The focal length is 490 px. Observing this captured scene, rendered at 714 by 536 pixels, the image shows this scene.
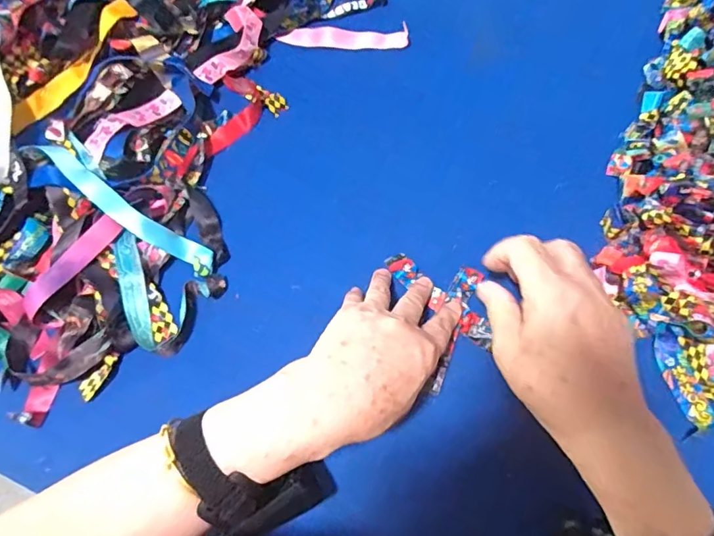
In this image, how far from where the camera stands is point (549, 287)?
12.20 inches

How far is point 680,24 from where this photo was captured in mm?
557

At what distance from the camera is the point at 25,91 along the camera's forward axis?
18.78 inches

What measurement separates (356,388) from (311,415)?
0.105 feet

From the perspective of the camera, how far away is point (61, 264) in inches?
16.90

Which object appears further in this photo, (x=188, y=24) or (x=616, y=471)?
(x=188, y=24)

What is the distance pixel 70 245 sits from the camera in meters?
0.436

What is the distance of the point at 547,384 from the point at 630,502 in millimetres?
71

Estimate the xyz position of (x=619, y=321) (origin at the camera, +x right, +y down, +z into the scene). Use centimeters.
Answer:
(16.7, 3.4, 31.2)

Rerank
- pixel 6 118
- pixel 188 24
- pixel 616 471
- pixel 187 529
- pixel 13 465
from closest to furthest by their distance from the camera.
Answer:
pixel 616 471
pixel 187 529
pixel 13 465
pixel 6 118
pixel 188 24

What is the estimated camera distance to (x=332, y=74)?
573mm

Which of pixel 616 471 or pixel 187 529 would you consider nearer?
pixel 616 471

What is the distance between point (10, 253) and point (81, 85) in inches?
7.45

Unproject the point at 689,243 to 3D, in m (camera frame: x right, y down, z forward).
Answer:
(0.287, -0.021, 0.423)

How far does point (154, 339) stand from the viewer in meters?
0.431

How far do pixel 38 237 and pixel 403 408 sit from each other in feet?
1.206

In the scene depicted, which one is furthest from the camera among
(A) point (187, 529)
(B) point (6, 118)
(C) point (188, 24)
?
(C) point (188, 24)

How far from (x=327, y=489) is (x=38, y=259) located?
1.082ft

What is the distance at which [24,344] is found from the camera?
1.429ft

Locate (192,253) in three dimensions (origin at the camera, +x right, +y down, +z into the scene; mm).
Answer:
(-153, -13, 454)

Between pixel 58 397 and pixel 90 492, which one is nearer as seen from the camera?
pixel 90 492

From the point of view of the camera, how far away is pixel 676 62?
1.675 ft

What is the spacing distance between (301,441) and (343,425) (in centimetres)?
2.7
